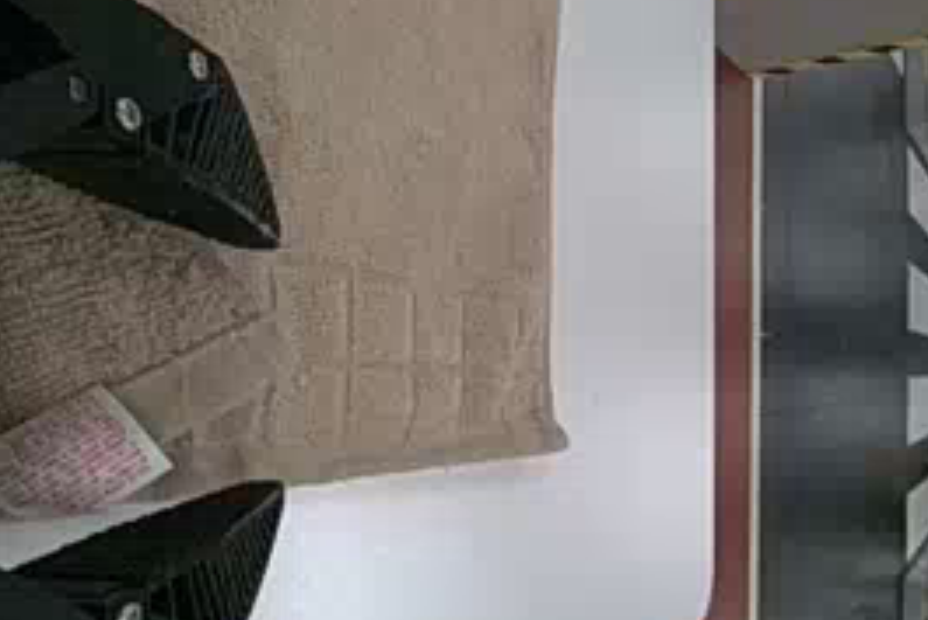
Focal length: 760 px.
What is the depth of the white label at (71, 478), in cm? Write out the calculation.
Actual size ≈ 2.7 cm
Opposite edges: (40, 418), (90, 514)
Size in pixels = √((90 - 40)² + (514 - 418)²) = 108 px
Distance from the camera = focal length × actual size / size in pixels = 760 × 2.7 / 108 = 19.0 cm
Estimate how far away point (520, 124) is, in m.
0.33
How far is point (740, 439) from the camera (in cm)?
291.6
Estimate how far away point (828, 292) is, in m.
4.01
